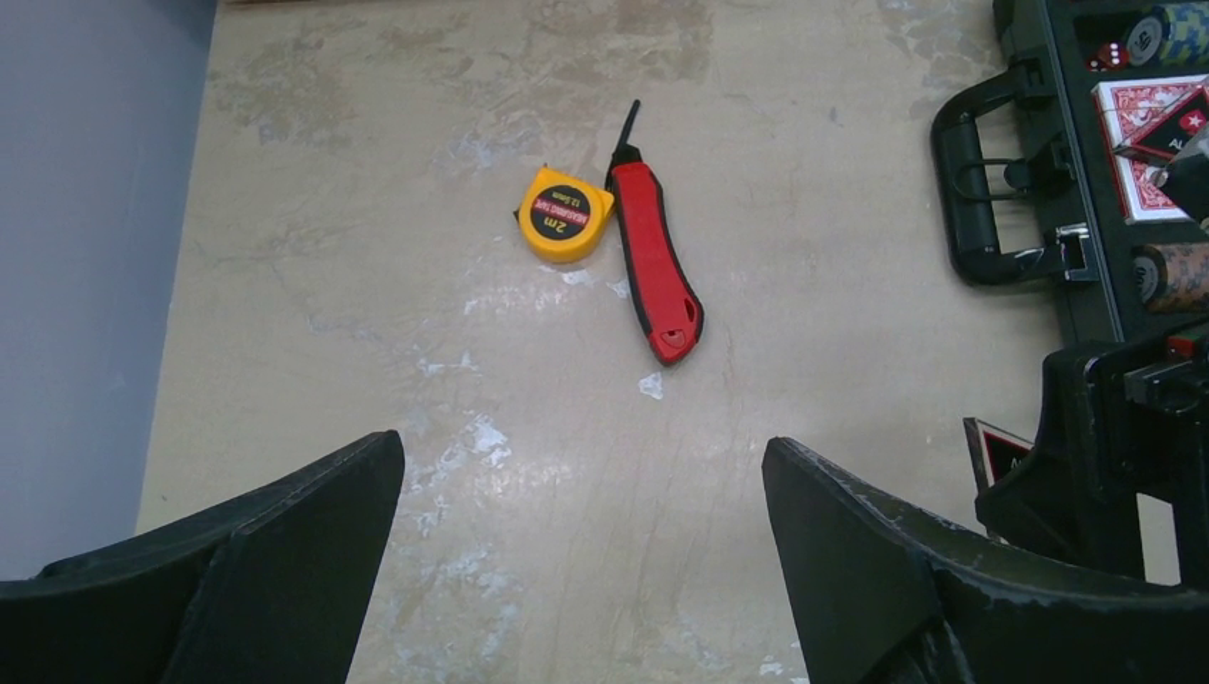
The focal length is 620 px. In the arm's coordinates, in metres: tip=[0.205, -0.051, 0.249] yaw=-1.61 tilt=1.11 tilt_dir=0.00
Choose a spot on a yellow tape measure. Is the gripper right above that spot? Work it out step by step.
Yellow tape measure: at (565, 213)
Where the gripper would land: (628, 490)
Offset right in the picture ≈ -0.041 m
Offset up in the picture ≈ 0.177 m
Picture right, in the arm's axes = (cos(yaw), sin(yaw)) = (cos(-1.61), sin(-1.61)) = (-0.039, -0.999)
Picture up, in the arm's axes = (-sin(yaw), cos(yaw)) = (0.999, -0.039)
Move = offset right · picture right + offset up · picture up = -0.041 · (-0.039, -0.999) + 0.177 · (0.999, -0.039) = (0.178, 0.034) m
New position = tip + move = (0.205, -0.051) + (0.178, 0.034) = (0.383, -0.017) m
Distance to move = √(0.178² + 0.034²) = 0.181 m
Lined up (within 0.02 m)? 0.181 ≥ 0.02, so no
